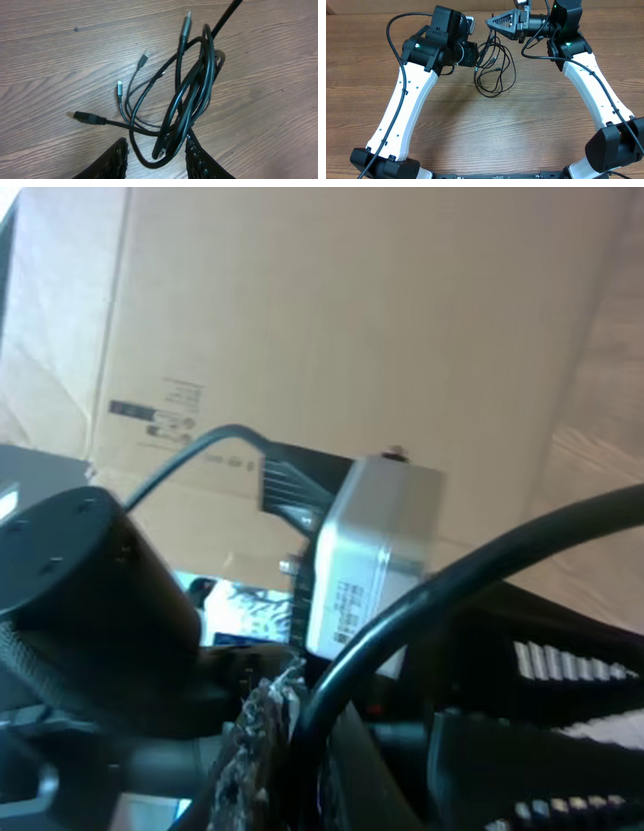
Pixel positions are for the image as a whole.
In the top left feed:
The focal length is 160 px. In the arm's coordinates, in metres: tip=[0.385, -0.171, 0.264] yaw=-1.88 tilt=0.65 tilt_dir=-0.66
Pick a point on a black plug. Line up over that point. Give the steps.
Black plug: at (85, 118)
Spot straight below the gripper: (127, 122)
Offset right in the picture ≈ -0.086 m
Offset up in the picture ≈ 0.009 m
Picture right, in the arm's axes = (cos(yaw), sin(yaw)) = (cos(-1.88), sin(-1.88)) = (-0.304, -0.953)
Picture up, in the arm's axes = (-sin(yaw), cos(yaw)) = (0.953, -0.304)
Move = offset right * picture right + offset up * picture up = -0.086 * (-0.304, -0.953) + 0.009 * (0.953, -0.304) = (0.035, 0.079) m
New position = tip + move = (0.385, -0.171) + (0.035, 0.079) = (0.420, -0.092) m
Distance to move = sqrt(0.035^2 + 0.079^2) = 0.086 m
Lined up before the move (within 0.02 m)? 0.086 >= 0.02, so no
